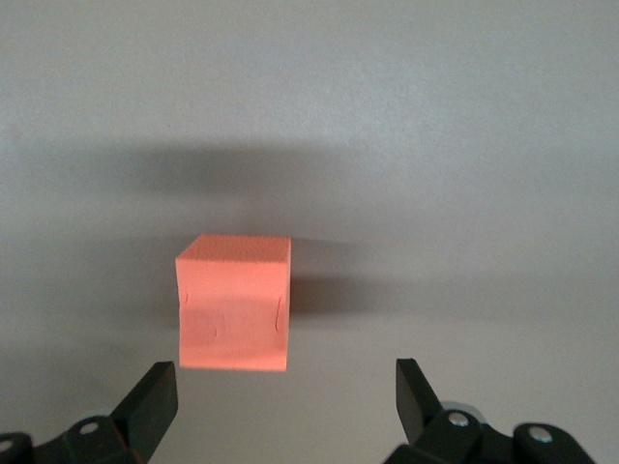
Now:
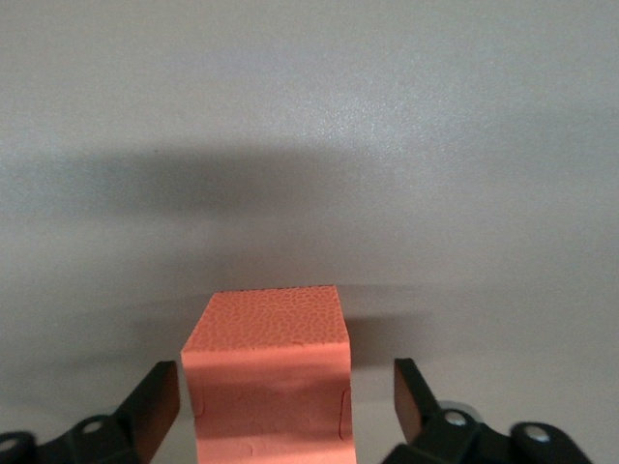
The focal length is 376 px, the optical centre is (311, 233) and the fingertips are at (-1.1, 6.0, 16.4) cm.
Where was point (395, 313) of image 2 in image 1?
[355, 277]
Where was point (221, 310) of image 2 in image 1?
[205, 242]
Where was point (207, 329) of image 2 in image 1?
[194, 250]
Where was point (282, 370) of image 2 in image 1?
[241, 278]
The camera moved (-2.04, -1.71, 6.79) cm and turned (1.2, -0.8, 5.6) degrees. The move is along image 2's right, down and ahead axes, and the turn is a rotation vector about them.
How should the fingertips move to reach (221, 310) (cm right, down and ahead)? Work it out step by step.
Match in image 1: (205, 242)
Lens distortion: small
With the camera's turn undone = (205, 242) rotated by (-1.2, 0.8, -5.6) degrees = (212, 260)
Parallax in y = 260 - 310 = -50 px
Pixels from centre = 260 - 233 = 27 px
Depth = (focal length * move down - pixels from centre * move ahead) / parallax = (376 * (-1.71) - 27 * 6.79) / (-50) = (-642.96 - 183.33) / (-50) = -826.29 / (-50) = 16.5 cm
Right of the camera = (x - centre x) * depth / focal length = (221 - 311) * 16.5 / 376 = -3.9 cm
Down from the camera = (y - centre y) * depth / focal length = (310 - 233) * 16.5 / 376 = 3.4 cm
Offset = (right, down, depth) - fingertips = (-3.9, 3.4, 16.5) - (-1.1, 6.0, 16.4) = (-2.8, -2.6, 0.1) cm
Would the fingertips close on that exact spot? no
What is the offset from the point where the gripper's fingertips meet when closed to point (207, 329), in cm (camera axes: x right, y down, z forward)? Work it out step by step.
Match in image 1: (194, 250)
Lens distortion: small
With the camera's turn undone = (194, 250) rotated by (-1.2, 0.8, -5.6) degrees = (202, 269)
Parallax in y = 269 - 329 = -60 px
Pixels from centre = 269 - 233 = 36 px
Depth = (focal length * move down - pixels from centre * move ahead) / parallax = (376 * (-1.71) - 36 * 6.79) / (-60) = (-642.96 - 244.44) / (-60) = -887.4 / (-60) = 14.8 cm
Right of the camera = (x - centre x) * depth / focal length = (207 - 311) * 14.8 / 376 = -4.1 cm
Down from the camera = (y - centre y) * depth / focal length = (329 - 233) * 14.8 / 376 = 3.8 cm
Offset = (right, down, depth) - fingertips = (-4.1, 3.8, 14.8) - (-1.1, 6.0, 16.4) = (-3.0, -2.2, -1.6) cm
Would the fingertips close on that exact spot? no
